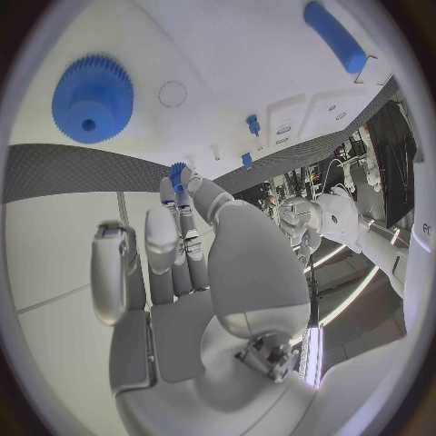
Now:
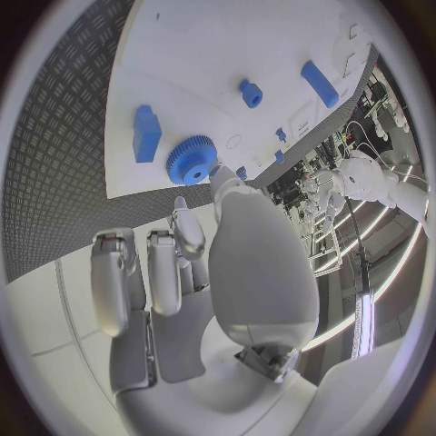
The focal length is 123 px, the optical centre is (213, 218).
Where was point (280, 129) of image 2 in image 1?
[253, 116]
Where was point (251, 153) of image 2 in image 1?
[206, 135]
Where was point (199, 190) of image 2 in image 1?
[130, 166]
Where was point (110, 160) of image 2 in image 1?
out of view
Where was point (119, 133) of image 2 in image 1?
out of view
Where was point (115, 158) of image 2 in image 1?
out of view
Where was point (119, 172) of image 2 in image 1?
out of view
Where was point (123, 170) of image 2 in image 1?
out of view
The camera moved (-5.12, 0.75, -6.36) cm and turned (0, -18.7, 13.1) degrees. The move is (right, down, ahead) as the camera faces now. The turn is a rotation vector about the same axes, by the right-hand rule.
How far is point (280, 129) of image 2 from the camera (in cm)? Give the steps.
In image 1: (253, 116)
Lens distortion: too large to triangulate
Depth ~ 17.4 cm
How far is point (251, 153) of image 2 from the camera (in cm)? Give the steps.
In image 1: (206, 135)
Lens distortion: too large to triangulate
Depth ~ 21.3 cm
